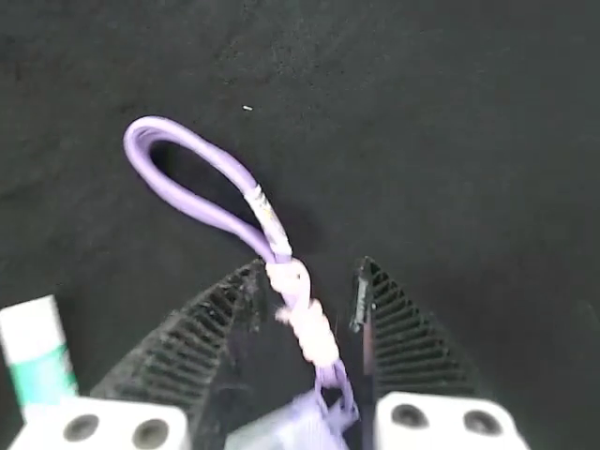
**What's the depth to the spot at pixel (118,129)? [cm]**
19.3 centimetres

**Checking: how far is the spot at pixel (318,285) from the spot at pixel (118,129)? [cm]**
11.6 centimetres

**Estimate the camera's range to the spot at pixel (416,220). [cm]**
20.5 centimetres

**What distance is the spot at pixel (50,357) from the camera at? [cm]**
18.2 centimetres

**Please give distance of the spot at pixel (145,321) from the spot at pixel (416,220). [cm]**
13.5 centimetres

